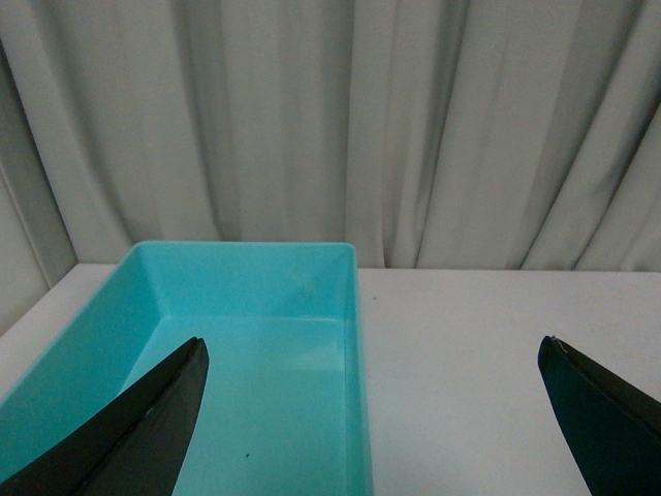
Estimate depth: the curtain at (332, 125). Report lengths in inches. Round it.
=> Its depth is about 18 in.
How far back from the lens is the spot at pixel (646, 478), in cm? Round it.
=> Close to 7 cm.
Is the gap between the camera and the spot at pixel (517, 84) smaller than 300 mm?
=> no
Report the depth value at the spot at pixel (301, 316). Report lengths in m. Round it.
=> Somewhere near 0.48 m.
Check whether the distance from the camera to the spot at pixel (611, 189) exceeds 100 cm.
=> no
